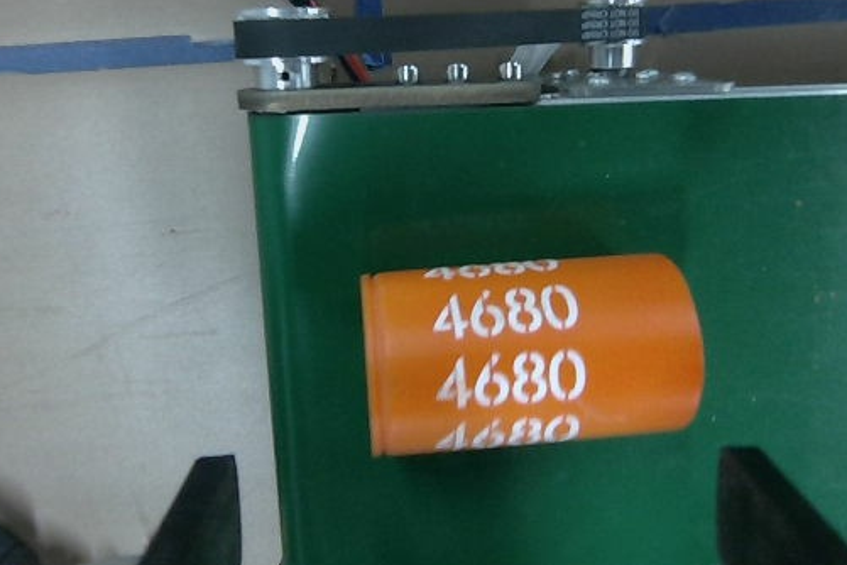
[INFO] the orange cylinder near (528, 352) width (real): 44 mm.
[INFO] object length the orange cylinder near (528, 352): 82 mm.
